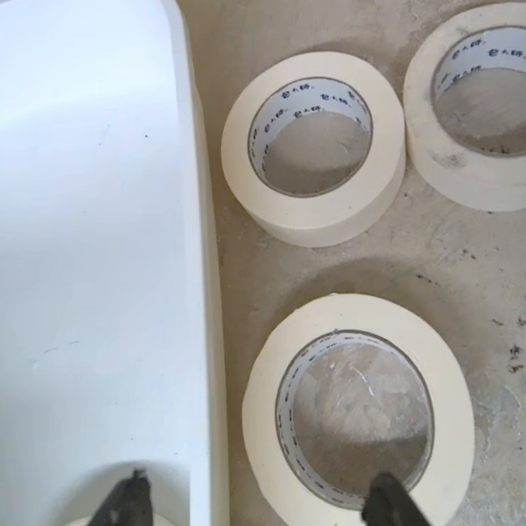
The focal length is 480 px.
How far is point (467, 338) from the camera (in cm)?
27.5
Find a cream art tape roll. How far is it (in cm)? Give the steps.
Pixel: (309, 84)
Opposite edges: (222, 156), (404, 142)
Size in pixels = √((404 − 222)² + (156 − 142)²) = 183 px
True size ≈ 11.4 cm
Distance from the camera = focal length × true size ÷ size in pixels = 480 × 11.4 ÷ 183 = 29.9 cm
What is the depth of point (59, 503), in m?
0.31
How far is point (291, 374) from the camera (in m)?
0.27
